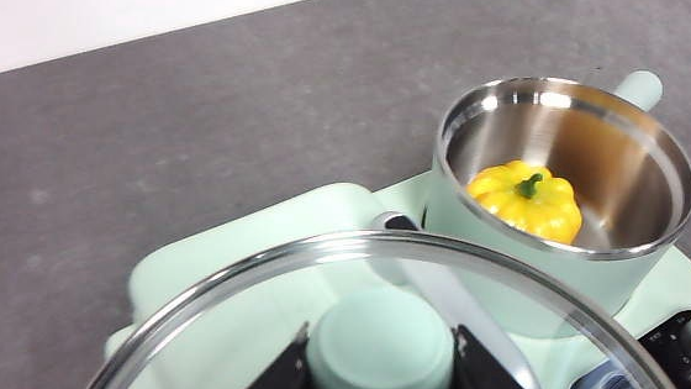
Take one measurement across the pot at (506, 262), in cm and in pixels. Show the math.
True size ≈ 15.2 cm
Opposite edges: (449, 111), (687, 219)
Apparent size = √((687 − 449)² + (219 − 111)²) = 261 px
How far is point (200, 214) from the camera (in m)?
0.478
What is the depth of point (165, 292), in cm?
32.3
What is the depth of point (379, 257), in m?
0.176
